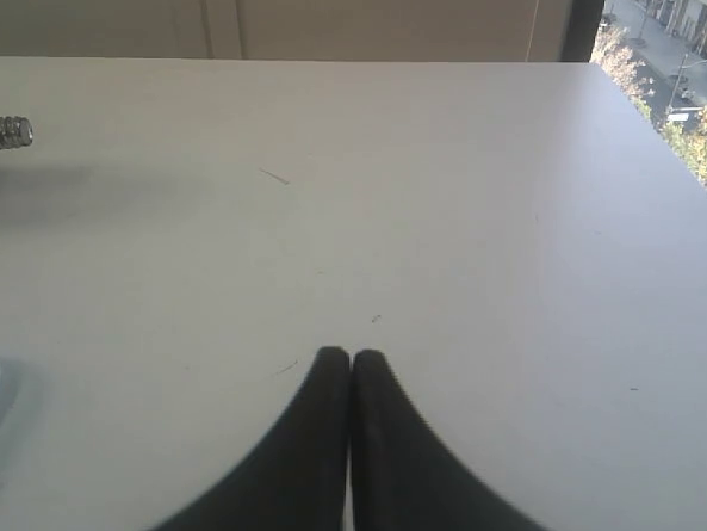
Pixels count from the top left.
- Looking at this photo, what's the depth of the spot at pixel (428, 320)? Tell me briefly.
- About 31.5 centimeters.
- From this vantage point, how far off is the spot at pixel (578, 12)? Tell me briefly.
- Looks like 69.6 centimeters.
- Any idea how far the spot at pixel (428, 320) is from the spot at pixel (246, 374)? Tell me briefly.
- About 9.8 centimeters.
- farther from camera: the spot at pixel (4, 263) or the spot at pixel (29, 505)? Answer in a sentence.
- I'd go with the spot at pixel (4, 263).
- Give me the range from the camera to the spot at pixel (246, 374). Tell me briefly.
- 28.7 centimeters, roughly.
